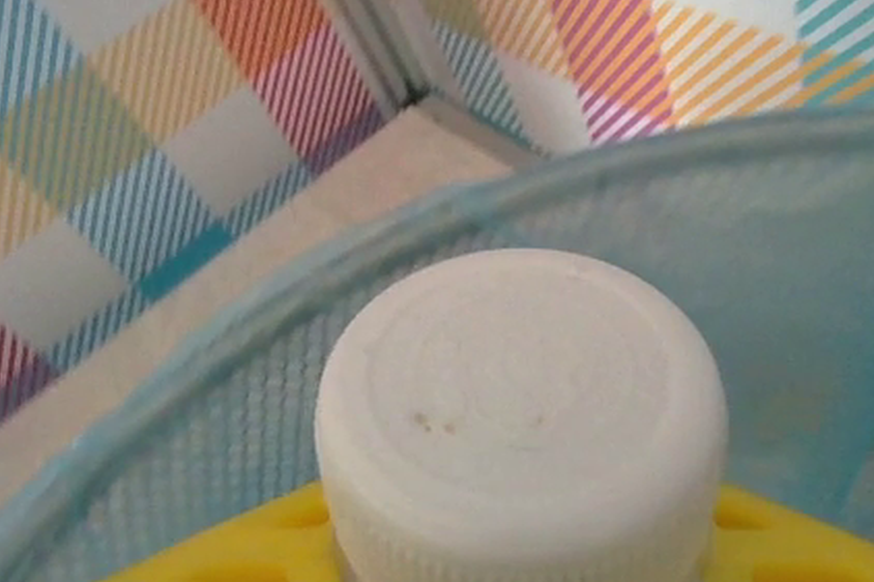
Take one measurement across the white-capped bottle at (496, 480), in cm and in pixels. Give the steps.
Actual size ≈ 3.1 cm
Opposite edges: (324, 480), (719, 480)
Size in the image = 719 - 324 = 395 px
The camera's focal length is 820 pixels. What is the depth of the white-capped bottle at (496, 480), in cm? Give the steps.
Distance from the camera = focal length · actual size / size in the image = 820 · 3.1 / 395 = 6.4 cm
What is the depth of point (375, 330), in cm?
7.3
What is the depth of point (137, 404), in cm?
14.0
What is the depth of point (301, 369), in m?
0.147
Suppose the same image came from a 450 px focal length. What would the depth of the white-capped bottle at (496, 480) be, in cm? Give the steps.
Distance from the camera = focal length · actual size / size in the image = 450 · 3.1 / 395 = 3.5 cm
